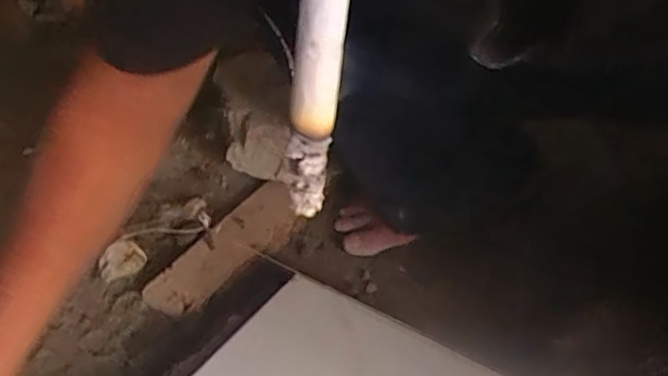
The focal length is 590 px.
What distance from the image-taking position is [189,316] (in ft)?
1.766

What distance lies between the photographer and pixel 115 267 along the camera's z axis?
580 mm

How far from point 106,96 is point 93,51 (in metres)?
0.030

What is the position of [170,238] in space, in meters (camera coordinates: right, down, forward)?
(-0.180, 0.056, 0.649)

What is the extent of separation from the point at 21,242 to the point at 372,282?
0.318m

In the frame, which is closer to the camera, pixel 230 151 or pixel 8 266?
pixel 8 266

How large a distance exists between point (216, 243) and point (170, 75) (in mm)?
236

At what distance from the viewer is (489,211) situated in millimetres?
562

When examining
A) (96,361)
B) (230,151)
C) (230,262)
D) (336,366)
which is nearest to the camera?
(336,366)

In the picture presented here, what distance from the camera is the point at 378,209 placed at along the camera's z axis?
0.618m

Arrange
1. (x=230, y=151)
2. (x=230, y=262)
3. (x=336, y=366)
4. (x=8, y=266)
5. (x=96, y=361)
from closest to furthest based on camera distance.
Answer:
(x=8, y=266) → (x=336, y=366) → (x=96, y=361) → (x=230, y=262) → (x=230, y=151)

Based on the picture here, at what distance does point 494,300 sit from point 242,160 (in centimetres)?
30.8

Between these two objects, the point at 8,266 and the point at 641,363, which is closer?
the point at 8,266

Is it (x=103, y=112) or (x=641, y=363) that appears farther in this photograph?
(x=641, y=363)

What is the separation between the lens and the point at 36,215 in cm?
37.8

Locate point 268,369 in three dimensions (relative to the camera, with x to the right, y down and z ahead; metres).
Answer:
(-0.050, 0.138, 0.445)

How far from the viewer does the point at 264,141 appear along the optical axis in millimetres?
642

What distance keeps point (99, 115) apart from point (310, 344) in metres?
0.228

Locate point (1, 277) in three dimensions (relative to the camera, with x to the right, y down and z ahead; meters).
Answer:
(-0.209, 0.056, 0.368)

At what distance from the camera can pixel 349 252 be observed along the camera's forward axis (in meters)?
0.608

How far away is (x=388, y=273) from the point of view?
0.582m

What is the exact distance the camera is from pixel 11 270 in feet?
1.216

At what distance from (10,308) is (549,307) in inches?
16.26
